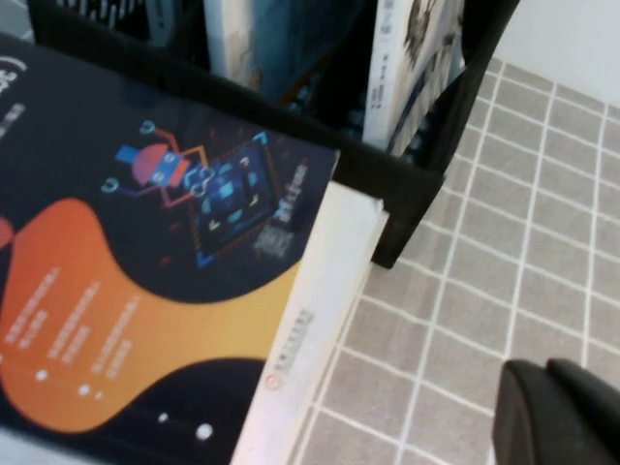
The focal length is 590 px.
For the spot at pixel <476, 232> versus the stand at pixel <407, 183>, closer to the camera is the stand at pixel <407, 183>.
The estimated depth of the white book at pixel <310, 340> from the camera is 25.0 centimetres.
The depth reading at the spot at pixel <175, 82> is 32.7 centimetres.
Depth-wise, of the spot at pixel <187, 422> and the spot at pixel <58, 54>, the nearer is the spot at pixel <187, 422>.
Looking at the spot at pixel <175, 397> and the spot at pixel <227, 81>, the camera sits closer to the spot at pixel <175, 397>.
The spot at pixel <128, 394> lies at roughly 20.5 centimetres from the camera.
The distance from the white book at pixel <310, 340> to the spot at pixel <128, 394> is 7.8 centimetres.
